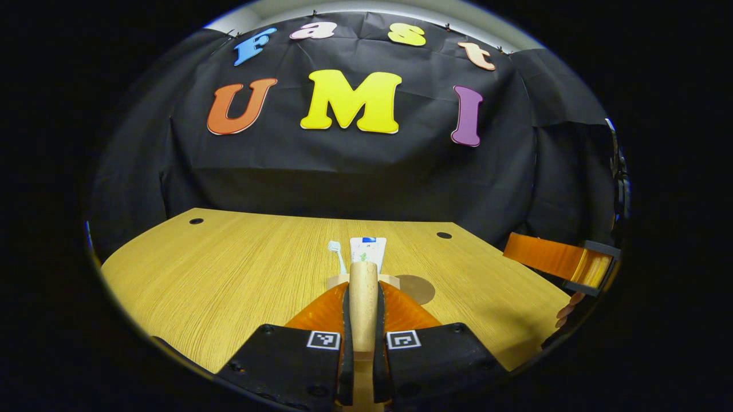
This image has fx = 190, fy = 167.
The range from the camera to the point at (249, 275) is 25.8 centimeters.
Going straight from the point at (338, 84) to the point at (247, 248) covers 64.0 centimeters.
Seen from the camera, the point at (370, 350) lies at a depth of 6.7 centimeters.
